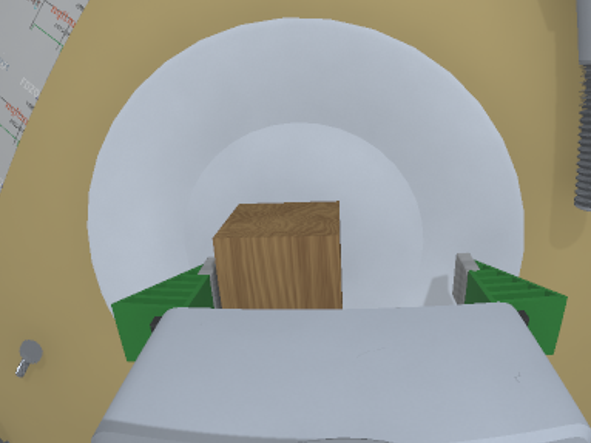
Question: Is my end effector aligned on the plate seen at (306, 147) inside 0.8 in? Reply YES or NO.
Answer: NO.

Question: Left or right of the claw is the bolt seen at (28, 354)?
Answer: left

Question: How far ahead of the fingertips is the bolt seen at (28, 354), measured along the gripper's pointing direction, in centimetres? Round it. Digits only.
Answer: 1

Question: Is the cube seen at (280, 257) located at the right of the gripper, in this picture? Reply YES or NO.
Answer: NO.

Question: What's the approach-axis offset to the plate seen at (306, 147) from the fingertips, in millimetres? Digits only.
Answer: 23

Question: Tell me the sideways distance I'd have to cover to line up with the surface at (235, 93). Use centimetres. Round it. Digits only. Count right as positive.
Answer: -4

